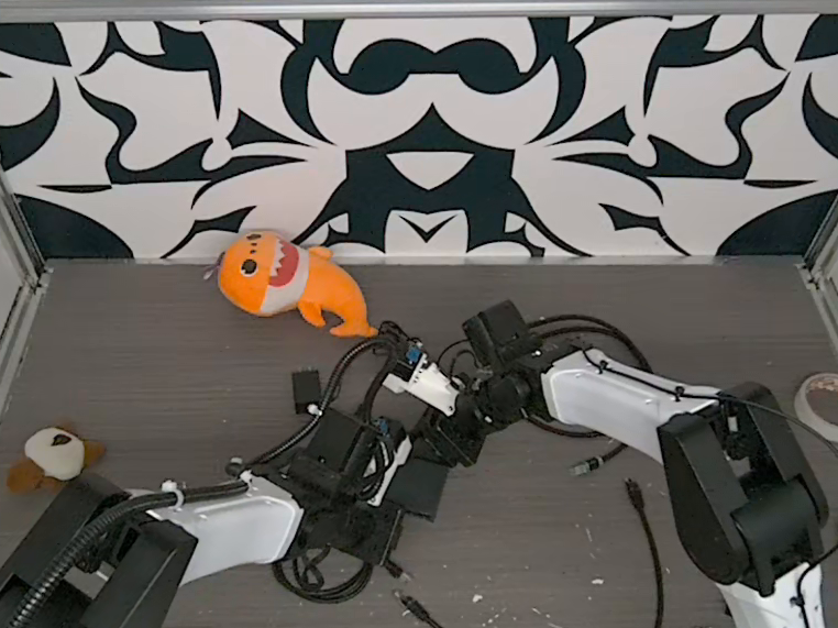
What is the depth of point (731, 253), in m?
1.29
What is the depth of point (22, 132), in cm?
111.6
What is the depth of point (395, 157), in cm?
115.4
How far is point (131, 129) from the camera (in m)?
1.11
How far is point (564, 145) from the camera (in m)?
1.14
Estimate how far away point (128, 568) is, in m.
0.49
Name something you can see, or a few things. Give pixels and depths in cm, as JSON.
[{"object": "small brown plush toy", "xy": [53, 453], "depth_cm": 99.8}, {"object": "black braided ethernet cable", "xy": [654, 601], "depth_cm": 91.6}, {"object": "orange plush fish toy", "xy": [258, 273], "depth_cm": 110.9}]
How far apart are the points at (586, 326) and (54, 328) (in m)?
0.77
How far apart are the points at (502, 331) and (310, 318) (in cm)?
34.7
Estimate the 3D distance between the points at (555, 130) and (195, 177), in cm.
50.6
